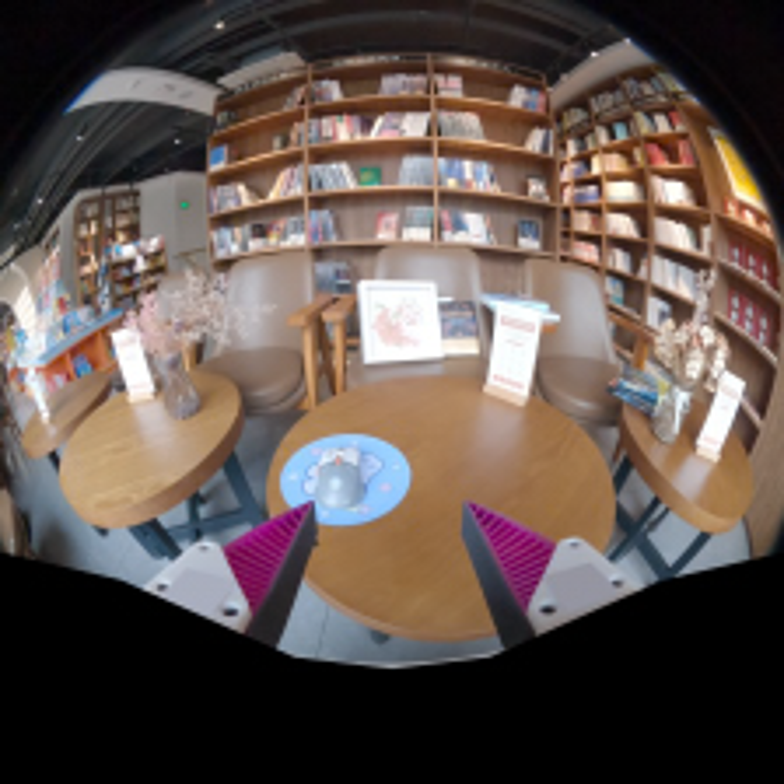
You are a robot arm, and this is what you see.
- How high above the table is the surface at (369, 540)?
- About 0.0 in.
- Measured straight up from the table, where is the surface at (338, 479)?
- About 1.7 in.
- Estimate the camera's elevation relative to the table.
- About 13.7 in.
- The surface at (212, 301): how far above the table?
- About 9.5 in.
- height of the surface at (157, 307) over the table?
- About 10.3 in.
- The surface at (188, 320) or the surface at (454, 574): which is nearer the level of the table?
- The surface at (454, 574).
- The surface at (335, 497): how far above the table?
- About 1.0 in.
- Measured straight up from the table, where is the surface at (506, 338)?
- About 5.3 in.
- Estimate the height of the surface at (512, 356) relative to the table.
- About 3.9 in.
